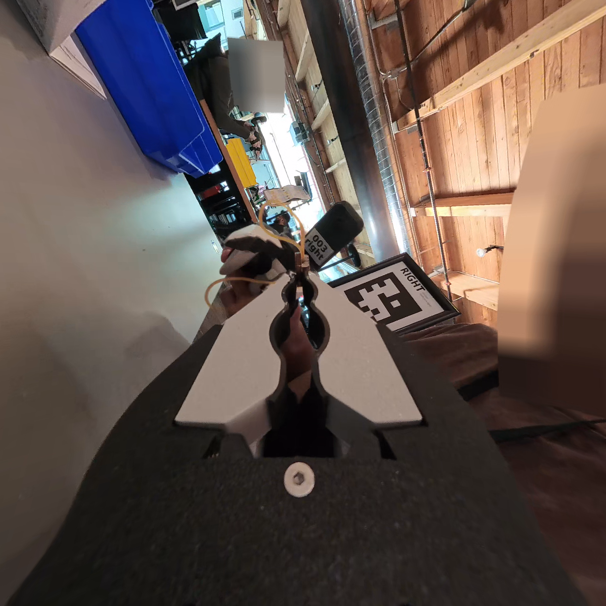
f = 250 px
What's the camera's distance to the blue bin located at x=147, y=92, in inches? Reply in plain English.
The blue bin located at x=147, y=92 is at a depth of 14.3 inches.
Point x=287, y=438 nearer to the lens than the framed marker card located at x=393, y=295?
yes
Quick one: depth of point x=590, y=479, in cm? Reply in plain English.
Measured from the camera, point x=590, y=479 is 21.7 centimeters away.
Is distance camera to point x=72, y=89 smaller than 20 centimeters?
no
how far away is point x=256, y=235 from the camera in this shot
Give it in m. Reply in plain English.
In camera coordinates, point x=256, y=235 has a depth of 0.214 meters.
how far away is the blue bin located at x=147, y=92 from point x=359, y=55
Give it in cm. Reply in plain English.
The direct distance between point x=359, y=55 and the blue bin located at x=147, y=92 works out to 406.6 centimeters.
